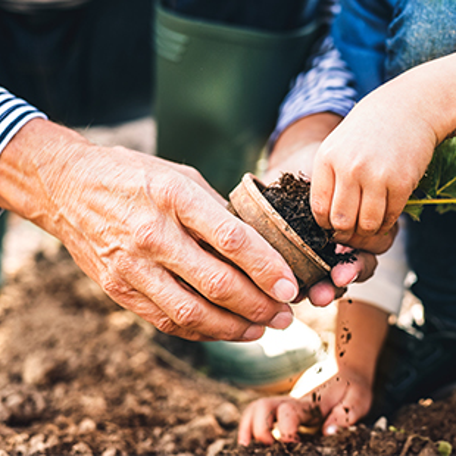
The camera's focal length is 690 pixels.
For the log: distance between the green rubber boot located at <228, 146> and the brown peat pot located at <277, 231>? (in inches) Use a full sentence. distance from the green rubber boot located at <228, 146> to the brown peat pot located at <277, 231> is roughly 14.3 inches
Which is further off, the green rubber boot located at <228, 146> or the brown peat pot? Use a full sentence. Of the green rubber boot located at <228, 146> and the brown peat pot, the one with the larger depth is the green rubber boot.
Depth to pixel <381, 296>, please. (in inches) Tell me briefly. Looking through the camera, pixel <381, 296> is about 22.4 inches away.
